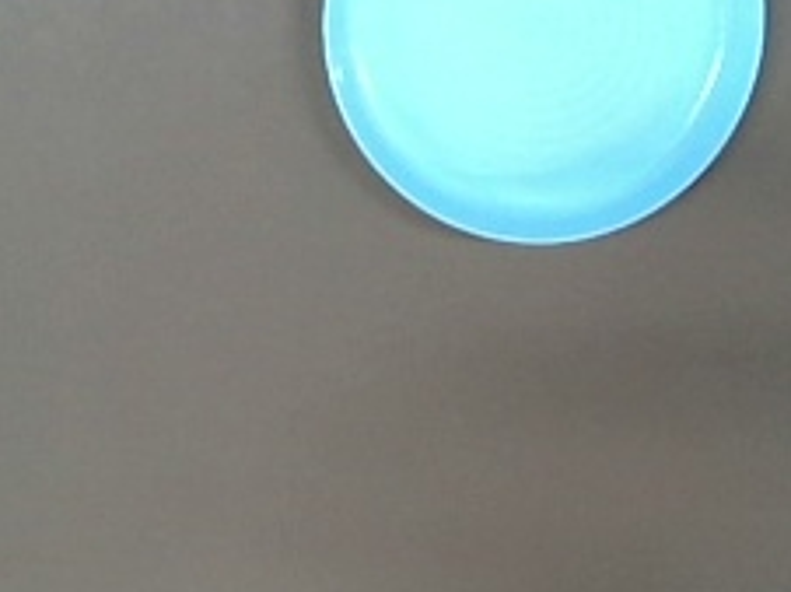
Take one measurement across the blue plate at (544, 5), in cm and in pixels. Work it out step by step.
Actual size ≈ 18.7 cm
Edge pixels: (323, 21), (764, 21)
Size in the image = 764 - 323 = 441 px
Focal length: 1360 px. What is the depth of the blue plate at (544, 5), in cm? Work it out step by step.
Distance from the camera = focal length * actual size / size in the image = 1360 * 18.7 / 441 = 57.7 cm
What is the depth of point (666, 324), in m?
0.619
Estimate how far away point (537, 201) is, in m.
0.599
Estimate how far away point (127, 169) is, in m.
0.603
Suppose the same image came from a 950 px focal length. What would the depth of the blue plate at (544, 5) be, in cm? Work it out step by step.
Distance from the camera = focal length * actual size / size in the image = 950 * 18.7 / 441 = 40.3 cm
